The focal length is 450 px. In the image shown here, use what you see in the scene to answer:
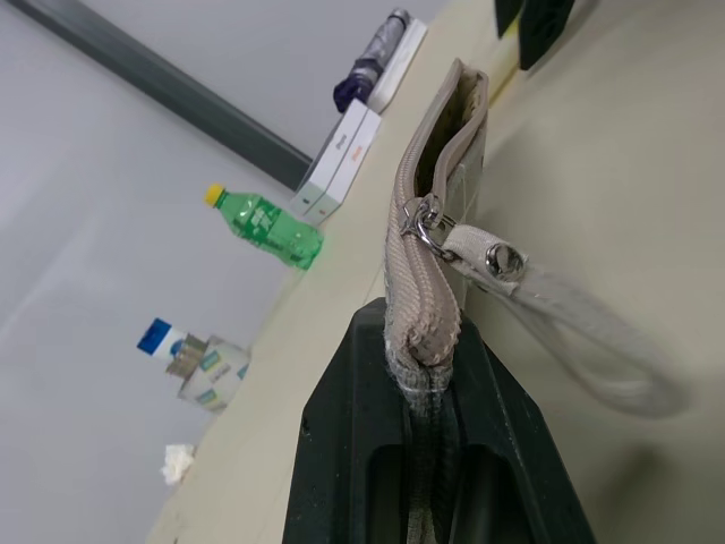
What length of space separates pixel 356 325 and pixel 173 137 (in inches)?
39.47

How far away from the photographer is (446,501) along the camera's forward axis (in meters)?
0.062

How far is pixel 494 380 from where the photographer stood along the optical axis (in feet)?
0.210

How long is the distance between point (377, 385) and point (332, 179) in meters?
0.563

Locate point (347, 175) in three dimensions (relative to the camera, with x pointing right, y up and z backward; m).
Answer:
(-0.021, 0.136, -0.616)

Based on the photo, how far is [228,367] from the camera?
57.2cm

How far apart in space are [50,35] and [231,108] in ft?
1.215

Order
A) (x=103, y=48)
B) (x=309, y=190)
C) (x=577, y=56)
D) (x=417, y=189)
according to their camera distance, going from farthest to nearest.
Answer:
1. (x=103, y=48)
2. (x=309, y=190)
3. (x=577, y=56)
4. (x=417, y=189)

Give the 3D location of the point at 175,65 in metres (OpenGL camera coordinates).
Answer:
(-0.401, 0.448, -0.953)

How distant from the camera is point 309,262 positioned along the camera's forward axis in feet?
1.883

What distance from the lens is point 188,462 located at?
571 mm

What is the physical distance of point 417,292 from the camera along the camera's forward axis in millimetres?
70

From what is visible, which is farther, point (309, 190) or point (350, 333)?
point (309, 190)

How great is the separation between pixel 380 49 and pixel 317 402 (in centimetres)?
74.7

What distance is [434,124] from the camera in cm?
12.8

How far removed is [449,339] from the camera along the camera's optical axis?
0.066m

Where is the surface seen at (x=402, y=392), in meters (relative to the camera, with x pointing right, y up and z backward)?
(0.006, -0.017, -0.063)

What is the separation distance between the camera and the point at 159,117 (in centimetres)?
94.1

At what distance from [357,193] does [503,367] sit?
507mm

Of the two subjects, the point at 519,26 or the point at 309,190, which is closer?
the point at 519,26

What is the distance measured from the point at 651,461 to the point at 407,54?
0.739m

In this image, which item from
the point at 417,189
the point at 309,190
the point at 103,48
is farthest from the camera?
the point at 103,48

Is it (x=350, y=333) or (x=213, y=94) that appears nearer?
(x=350, y=333)
